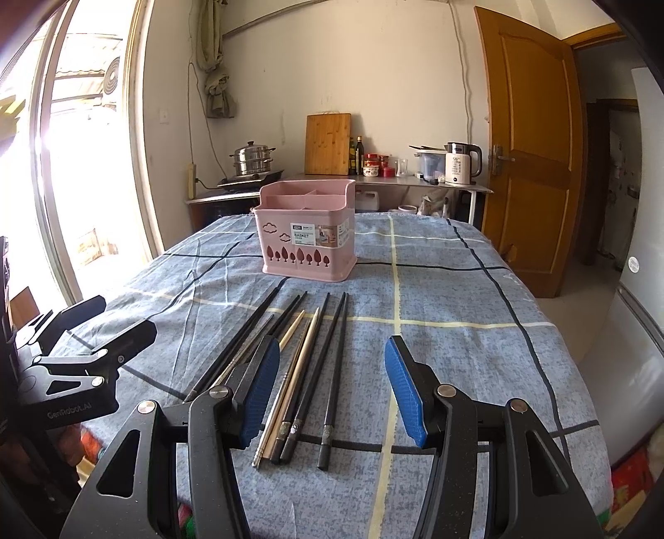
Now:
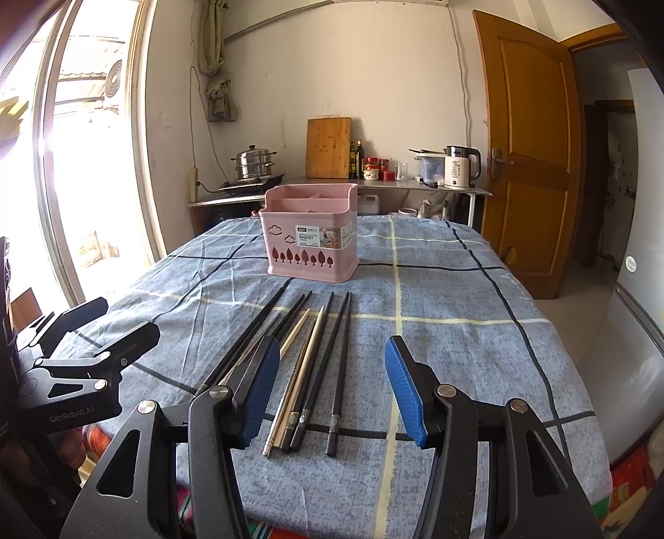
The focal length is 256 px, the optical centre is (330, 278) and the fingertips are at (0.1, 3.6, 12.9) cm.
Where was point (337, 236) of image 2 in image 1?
[333, 234]
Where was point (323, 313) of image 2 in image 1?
[318, 315]
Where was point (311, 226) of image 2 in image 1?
[307, 223]
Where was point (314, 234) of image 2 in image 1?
[310, 232]
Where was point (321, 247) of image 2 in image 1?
[317, 245]
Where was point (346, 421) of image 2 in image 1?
[339, 432]
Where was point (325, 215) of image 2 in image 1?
[321, 212]
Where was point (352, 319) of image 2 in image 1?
[348, 322]
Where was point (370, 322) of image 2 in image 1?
[367, 325]
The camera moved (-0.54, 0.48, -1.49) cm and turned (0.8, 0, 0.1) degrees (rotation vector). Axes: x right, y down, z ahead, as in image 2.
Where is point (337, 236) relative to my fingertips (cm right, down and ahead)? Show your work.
In image 1: (333, 234)
Lens distortion: small
Without the rotation = (333, 234) rotated by (-0.8, 0, -0.1) degrees = (333, 238)
Shift in x = 333 - 337 = -4 px, too small to triangulate
Depth by eye: about 36.6 cm
Right of the camera = (x - centre x) * depth / focal length = (337 - 330) * 36.6 / 256 = 1.0 cm
Down from the camera = (y - centre y) * depth / focal length = (236 - 278) * 36.6 / 256 = -6.0 cm
From the fingertips = (right, down, depth) - fingertips = (1.0, -6.0, 36.6) - (0.1, 3.6, 12.9) = (0.9, -9.6, 23.7) cm
Is that point where the fingertips would close? no
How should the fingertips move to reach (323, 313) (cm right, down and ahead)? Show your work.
In image 1: (318, 315)
Lens distortion: small
Without the rotation = (318, 315) rotated by (-0.8, 0, -0.1) degrees = (318, 319)
Shift in y = 319 - 313 = 6 px, too small to triangulate
Depth by eye: about 32.2 cm
Right of the camera = (x - centre x) * depth / focal length = (323 - 330) * 32.2 / 256 = -0.9 cm
Down from the camera = (y - centre y) * depth / focal length = (313 - 278) * 32.2 / 256 = 4.4 cm
From the fingertips = (right, down, depth) - fingertips = (-0.9, 4.4, 32.2) - (0.1, 3.6, 12.9) = (-1.0, 0.8, 19.3) cm
Is that point where the fingertips would close? no
